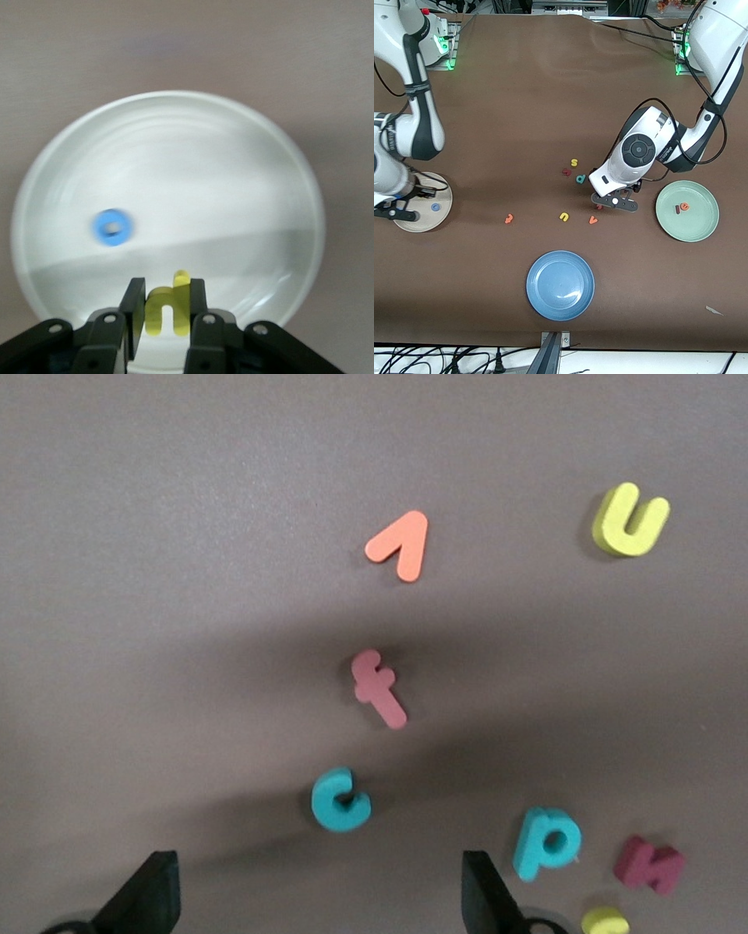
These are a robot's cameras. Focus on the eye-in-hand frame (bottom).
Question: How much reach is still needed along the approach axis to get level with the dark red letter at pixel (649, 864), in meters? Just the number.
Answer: 0.048

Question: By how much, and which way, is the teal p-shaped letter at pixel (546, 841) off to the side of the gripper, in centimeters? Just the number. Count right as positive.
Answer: 9.6

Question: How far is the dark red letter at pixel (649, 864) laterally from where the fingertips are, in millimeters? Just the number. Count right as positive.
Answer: 143

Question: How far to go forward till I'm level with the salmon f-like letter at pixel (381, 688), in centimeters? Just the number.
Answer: 2.9

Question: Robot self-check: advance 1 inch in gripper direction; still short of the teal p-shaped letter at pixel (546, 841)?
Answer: yes

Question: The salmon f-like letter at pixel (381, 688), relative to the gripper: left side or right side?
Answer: right

